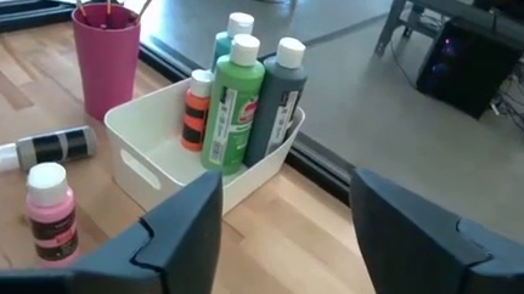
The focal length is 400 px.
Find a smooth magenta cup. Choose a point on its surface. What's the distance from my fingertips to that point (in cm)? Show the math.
Where the fingertips would meet: at (296, 189), depth ≈ 10.9 cm
Smooth magenta cup: at (107, 34), depth ≈ 43.5 cm
Ahead = object depth - fingertip depth = 43.5 - 10.9 = 32.6 cm
Right of the fingertips ≈ -17.6 cm
Down from the fingertips ≈ -11.4 cm
Straight-line distance = √(ahead² + right² + down²) = √(32.6² + (-17.6)² + (-11.4)²) = 38.8 cm
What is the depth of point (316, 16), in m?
3.418
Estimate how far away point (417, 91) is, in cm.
264.5
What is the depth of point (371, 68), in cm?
279.4
